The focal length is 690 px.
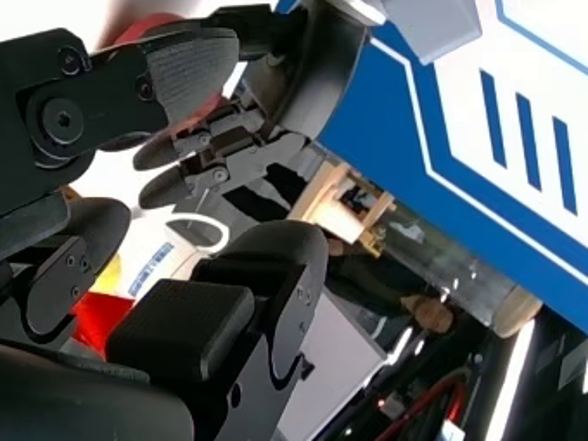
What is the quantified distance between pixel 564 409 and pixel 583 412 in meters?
0.115

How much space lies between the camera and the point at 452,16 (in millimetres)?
312

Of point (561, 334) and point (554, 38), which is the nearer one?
point (554, 38)

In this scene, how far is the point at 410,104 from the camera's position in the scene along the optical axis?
1.104m

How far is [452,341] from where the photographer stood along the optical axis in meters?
4.832

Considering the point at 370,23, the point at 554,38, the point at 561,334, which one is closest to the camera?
the point at 370,23

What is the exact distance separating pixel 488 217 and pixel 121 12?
83.3 centimetres

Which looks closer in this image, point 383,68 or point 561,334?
point 383,68

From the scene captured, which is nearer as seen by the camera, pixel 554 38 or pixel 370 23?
pixel 370 23

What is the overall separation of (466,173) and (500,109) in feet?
0.380

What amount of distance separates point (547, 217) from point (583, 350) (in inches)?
130.92

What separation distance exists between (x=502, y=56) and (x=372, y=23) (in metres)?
0.663

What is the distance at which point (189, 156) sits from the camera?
0.437 m

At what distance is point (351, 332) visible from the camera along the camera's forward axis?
152.6 cm

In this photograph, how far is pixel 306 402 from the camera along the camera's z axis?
1605 millimetres

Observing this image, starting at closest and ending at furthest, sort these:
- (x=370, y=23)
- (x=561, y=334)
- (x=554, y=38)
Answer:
(x=370, y=23) < (x=554, y=38) < (x=561, y=334)

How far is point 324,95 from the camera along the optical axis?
41.2cm

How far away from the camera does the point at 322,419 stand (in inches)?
62.82

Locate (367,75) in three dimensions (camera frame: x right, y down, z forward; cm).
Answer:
(11.3, -23.1, 111.2)

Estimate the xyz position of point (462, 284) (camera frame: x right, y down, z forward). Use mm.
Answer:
(342, 132, 1468)

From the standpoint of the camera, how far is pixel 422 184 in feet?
3.778

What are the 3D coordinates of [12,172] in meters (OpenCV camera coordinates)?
(-0.034, -0.006, 0.078)

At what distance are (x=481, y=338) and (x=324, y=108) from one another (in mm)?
4704
